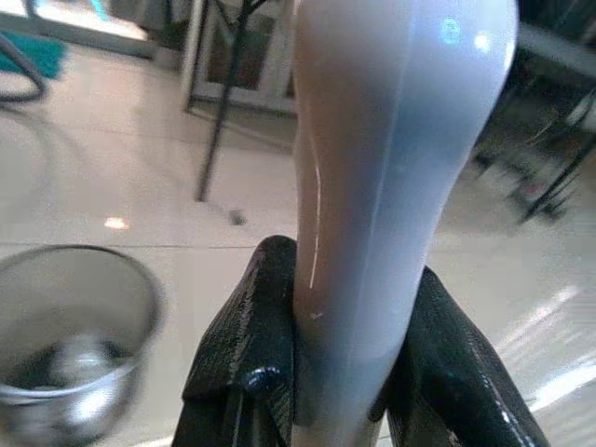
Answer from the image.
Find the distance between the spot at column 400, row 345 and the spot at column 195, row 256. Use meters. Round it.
0.90 m

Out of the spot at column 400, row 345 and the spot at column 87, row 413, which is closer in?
The spot at column 400, row 345

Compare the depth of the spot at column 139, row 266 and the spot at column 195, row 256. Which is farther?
The spot at column 195, row 256

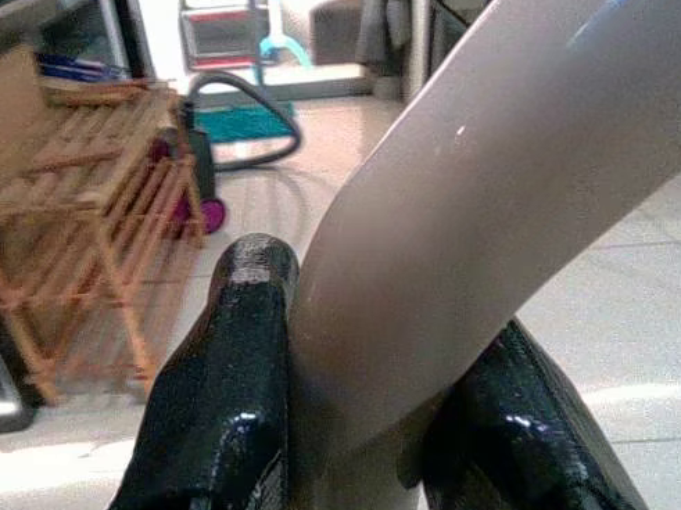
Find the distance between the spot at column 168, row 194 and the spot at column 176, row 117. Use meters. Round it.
0.18 m

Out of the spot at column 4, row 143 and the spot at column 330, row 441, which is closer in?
The spot at column 330, row 441

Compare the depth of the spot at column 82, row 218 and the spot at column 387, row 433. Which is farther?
The spot at column 82, row 218

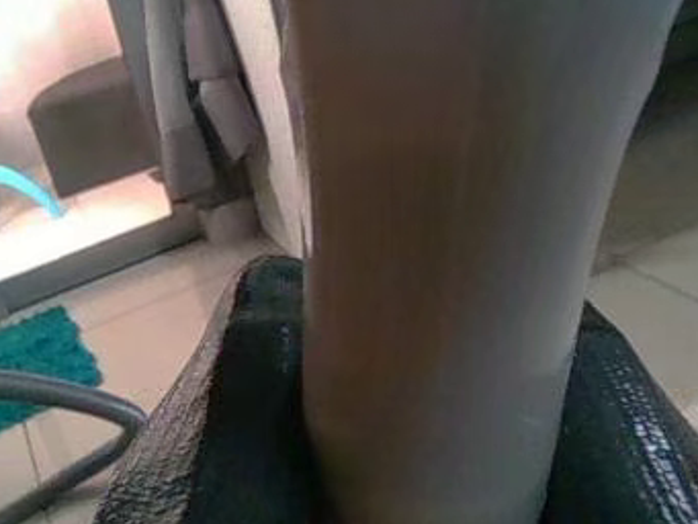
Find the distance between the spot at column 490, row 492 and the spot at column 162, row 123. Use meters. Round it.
1.45 m

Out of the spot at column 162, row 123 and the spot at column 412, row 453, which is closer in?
The spot at column 412, row 453

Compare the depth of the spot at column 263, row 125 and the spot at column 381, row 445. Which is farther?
The spot at column 263, row 125

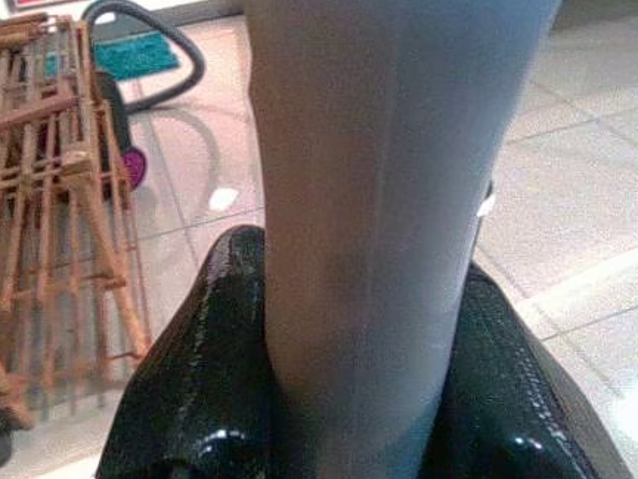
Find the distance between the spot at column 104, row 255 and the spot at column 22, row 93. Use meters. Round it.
0.28 m

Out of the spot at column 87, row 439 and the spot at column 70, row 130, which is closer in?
The spot at column 70, row 130

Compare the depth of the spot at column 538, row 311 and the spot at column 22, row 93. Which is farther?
The spot at column 538, row 311

